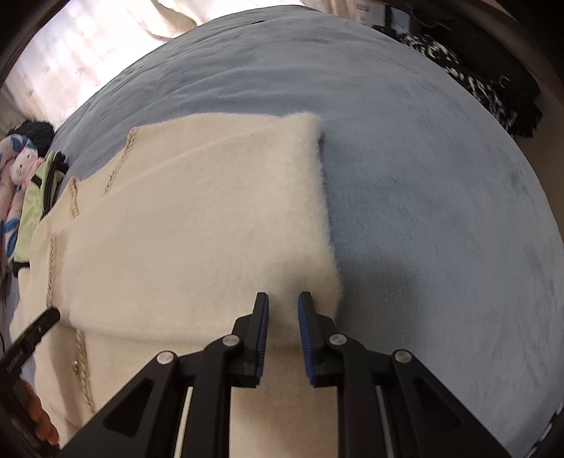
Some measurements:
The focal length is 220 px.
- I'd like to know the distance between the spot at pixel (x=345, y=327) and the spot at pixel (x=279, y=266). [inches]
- 2.2 in
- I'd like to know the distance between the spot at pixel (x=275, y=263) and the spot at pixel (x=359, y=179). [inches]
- 3.7 in
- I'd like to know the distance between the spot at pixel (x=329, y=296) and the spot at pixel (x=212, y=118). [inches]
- 8.7 in
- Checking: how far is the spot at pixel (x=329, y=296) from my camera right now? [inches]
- 4.7 in
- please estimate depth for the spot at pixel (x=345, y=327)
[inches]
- 4.8 in
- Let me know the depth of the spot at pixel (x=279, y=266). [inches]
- 4.9 in
